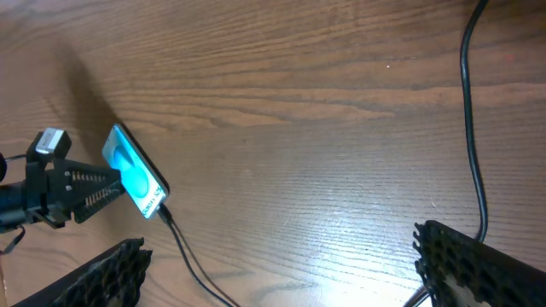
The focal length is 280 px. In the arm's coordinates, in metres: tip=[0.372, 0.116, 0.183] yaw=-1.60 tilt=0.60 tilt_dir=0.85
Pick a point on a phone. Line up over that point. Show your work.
Phone: at (142, 182)
Going straight down, the gripper lands at: (365, 179)
Gap right in the picture ≈ -0.309 m
Gap up in the picture ≈ -0.027 m
Picture right, in the arm's axes = (cos(yaw), sin(yaw)) = (cos(-1.60), sin(-1.60)) = (-0.029, -1.000)
Picture up, in the arm's axes = (-sin(yaw), cos(yaw)) = (1.000, -0.029)
Move = gap right × picture right + gap up × picture up = -0.309 × (-0.029, -1.000) + (-0.027) × (1.000, -0.029) = (-0.018, 0.310) m
Goal = tip + move = (0.372, 0.116) + (-0.018, 0.310) = (0.354, 0.426) m
Distance to move = √((-0.018)² + 0.310²) = 0.311 m
Lined up before the move (within 0.02 m)? 0.311 ≥ 0.02, so no
